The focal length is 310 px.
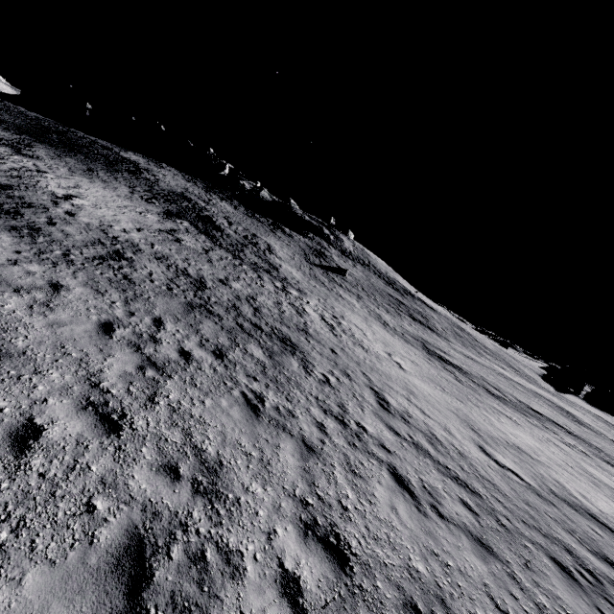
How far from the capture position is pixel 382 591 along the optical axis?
14.8 ft

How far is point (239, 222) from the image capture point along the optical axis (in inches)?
1613

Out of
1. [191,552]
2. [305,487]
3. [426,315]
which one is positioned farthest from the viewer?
[426,315]

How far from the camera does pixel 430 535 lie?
6.07 metres

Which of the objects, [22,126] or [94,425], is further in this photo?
[22,126]

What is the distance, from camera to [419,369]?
20453mm

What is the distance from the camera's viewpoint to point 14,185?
15836 mm

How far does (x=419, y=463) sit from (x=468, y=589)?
337 cm

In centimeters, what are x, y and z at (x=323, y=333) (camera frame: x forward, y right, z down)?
(1722, 94, 148)

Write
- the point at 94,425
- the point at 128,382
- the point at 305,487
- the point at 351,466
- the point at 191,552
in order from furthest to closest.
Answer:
the point at 351,466 > the point at 128,382 > the point at 305,487 > the point at 94,425 > the point at 191,552

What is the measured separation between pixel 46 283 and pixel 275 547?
8.77 meters

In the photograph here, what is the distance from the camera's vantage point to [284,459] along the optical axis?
243 inches

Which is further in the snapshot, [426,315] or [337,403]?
[426,315]

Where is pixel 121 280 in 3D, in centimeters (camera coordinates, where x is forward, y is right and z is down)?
(1098, -664, -94)

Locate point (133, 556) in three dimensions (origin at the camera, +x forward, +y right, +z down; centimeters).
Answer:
(350, -197, 285)

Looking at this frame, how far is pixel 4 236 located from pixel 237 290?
9367mm

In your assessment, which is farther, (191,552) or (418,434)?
(418,434)

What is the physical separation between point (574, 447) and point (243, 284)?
24272 millimetres

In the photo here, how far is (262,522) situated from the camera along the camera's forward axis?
15.2 feet

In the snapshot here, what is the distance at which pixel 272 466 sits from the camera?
582cm

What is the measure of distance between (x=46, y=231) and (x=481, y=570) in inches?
667

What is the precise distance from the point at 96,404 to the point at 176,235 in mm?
19691

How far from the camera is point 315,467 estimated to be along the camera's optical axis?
6.37 meters
